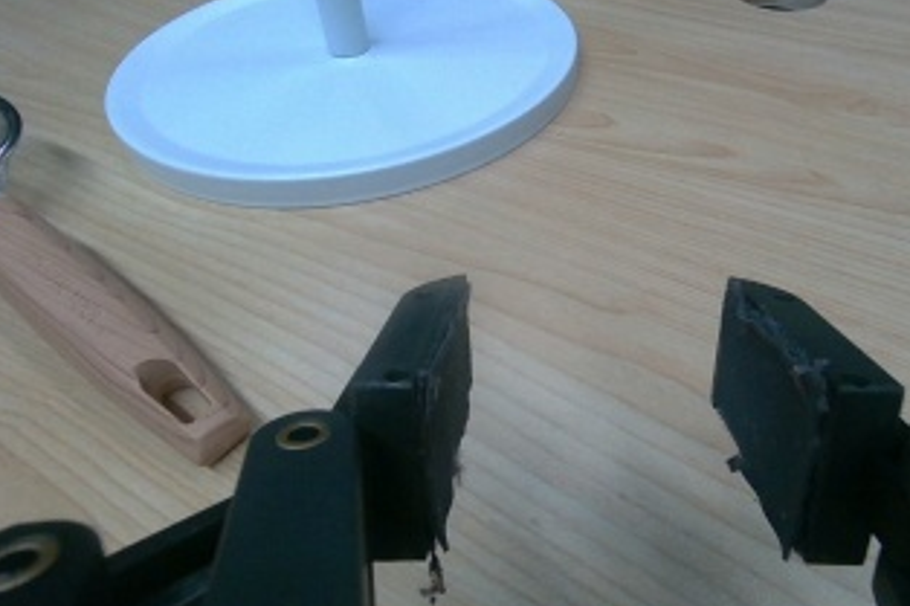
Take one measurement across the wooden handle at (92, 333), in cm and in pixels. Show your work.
Physical size ≈ 2.2 cm
Edge pixels: (71, 357), (131, 291)
Apparent size = √((131 − 71)² + (357 − 291)²) = 89 px
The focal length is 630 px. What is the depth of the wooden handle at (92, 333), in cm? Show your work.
Distance from the camera = focal length × physical size ÷ apparent size = 630 × 2.2 ÷ 89 = 15.6 cm
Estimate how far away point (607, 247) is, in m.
0.201
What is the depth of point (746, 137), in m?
0.241
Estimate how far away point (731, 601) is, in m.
0.127
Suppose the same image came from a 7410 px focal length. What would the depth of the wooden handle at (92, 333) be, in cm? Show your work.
Distance from the camera = focal length × physical size ÷ apparent size = 7410 × 2.2 ÷ 89 = 183.2 cm
